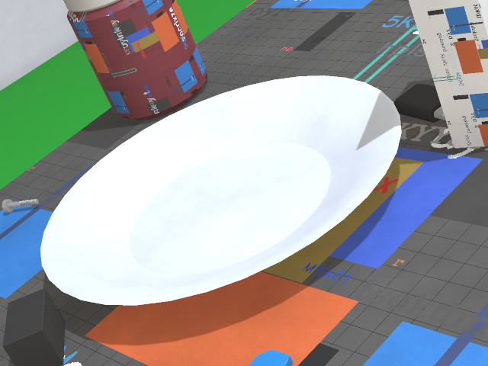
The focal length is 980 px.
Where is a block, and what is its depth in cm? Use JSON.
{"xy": [34, 331], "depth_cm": 51.1}
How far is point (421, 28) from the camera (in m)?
0.520
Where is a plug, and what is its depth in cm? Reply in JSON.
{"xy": [421, 103], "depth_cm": 59.5}
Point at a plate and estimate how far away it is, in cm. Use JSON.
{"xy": [220, 190], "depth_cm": 61.0}
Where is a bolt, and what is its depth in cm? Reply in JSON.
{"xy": [11, 204], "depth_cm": 70.1}
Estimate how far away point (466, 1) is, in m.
0.498
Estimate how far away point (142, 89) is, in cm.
73.2
